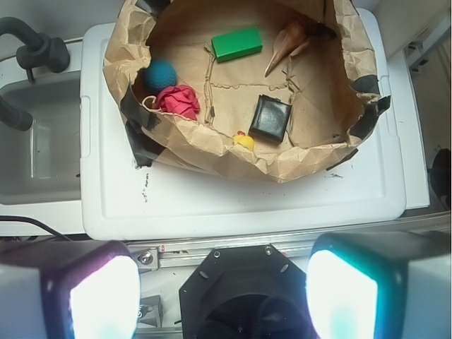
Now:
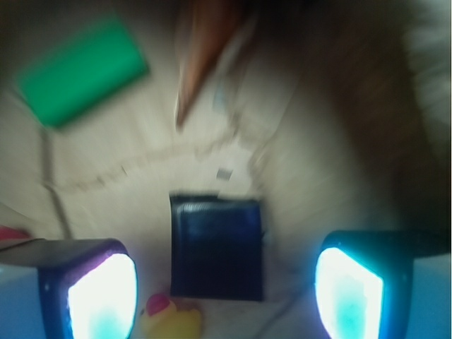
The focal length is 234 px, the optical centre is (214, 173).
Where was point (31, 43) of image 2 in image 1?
[215, 22]
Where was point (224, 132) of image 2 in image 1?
[283, 83]
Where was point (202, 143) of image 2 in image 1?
[273, 84]
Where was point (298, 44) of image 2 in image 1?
[324, 57]
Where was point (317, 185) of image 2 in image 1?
[315, 114]
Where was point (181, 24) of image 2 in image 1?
[279, 35]
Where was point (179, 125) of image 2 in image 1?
[266, 75]
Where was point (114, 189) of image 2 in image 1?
[232, 91]
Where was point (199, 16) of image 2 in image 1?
[288, 35]
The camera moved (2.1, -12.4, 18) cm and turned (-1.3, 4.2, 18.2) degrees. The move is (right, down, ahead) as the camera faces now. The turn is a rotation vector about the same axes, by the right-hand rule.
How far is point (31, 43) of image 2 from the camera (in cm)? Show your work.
Match in image 1: (215, 22)
Lens distortion: too large to triangulate
Depth by eye ~ 12.5 cm
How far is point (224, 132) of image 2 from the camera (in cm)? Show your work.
Match in image 1: (283, 83)
Lens distortion: small
With the camera's turn undone = (283, 83) rotated by (1.3, -4.2, -18.2) degrees = (234, 64)
Parallax in y = 64 - 132 = -68 px
Pixels from centre = 64 - 173 = -109 px
Depth = (focal length * move down - pixels from centre * move ahead) / parallax = (234 * (-12.4) - (-109) * 18) / (-68) = (-2901.6 - (-1962)) / (-68) = -939.6 / (-68) = 13.8 cm
